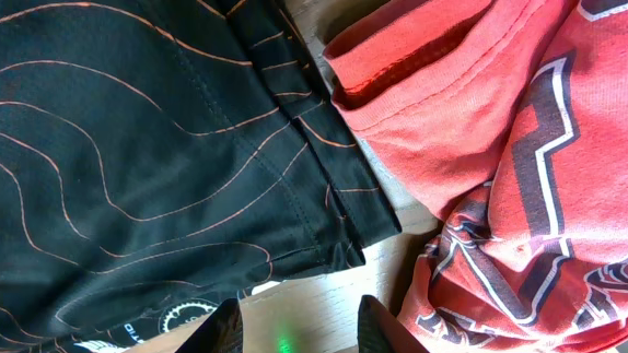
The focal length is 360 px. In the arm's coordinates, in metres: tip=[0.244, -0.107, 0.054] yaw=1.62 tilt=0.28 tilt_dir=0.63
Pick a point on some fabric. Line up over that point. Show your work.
Fabric: at (513, 142)
Going straight down, the gripper lands at: (273, 183)
Error right in the image ≈ 0.090 m
Error up in the image ≈ 0.020 m
Image right, in the arm's axes = (cos(yaw), sin(yaw)) = (cos(1.62), sin(1.62)) = (-0.049, 0.999)
Image up, in the arm's axes = (-sin(yaw), cos(yaw)) = (-0.999, -0.049)
Move = error right × image right + error up × image up = 0.090 × (-0.049, 0.999) + 0.020 × (-0.999, -0.049) = (-0.024, 0.089) m
Goal = tip + move = (0.244, -0.107) + (-0.024, 0.089) = (0.220, -0.018) m
Distance to move = √((-0.024)² + 0.089²) = 0.092 m
Lined up already (within 0.02 m)? 0.092 ≥ 0.02, so no
